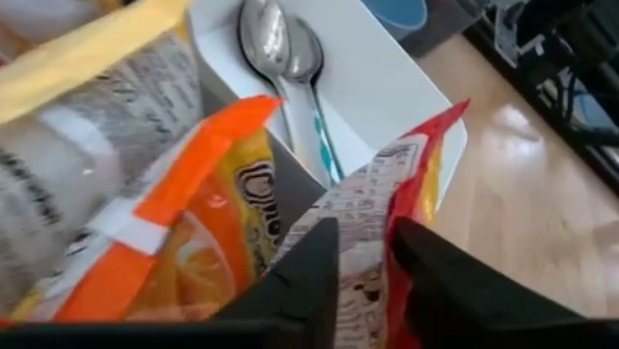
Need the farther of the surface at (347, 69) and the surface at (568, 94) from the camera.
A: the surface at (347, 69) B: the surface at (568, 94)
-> B
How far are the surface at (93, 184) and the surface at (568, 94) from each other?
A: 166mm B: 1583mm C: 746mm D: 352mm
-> C
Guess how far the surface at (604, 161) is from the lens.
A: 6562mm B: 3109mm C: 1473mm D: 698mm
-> D
